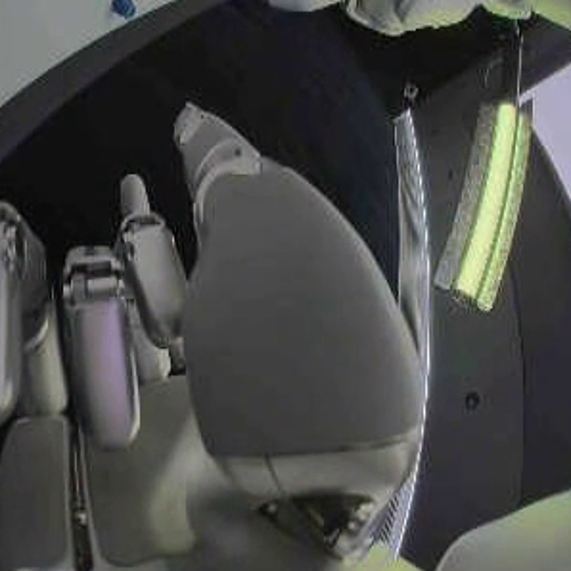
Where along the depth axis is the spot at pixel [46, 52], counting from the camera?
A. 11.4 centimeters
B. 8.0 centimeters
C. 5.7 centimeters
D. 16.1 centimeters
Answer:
A
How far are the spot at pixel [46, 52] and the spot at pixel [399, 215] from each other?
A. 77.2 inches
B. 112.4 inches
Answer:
A
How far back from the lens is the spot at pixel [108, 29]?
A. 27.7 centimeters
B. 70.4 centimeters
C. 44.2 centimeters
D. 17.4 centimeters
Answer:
D
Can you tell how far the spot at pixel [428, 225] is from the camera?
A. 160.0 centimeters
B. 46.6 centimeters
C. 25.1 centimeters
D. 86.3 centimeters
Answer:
A
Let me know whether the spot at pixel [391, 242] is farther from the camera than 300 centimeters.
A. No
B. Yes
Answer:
A
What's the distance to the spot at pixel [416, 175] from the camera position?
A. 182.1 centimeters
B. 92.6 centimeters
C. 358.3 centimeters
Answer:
A
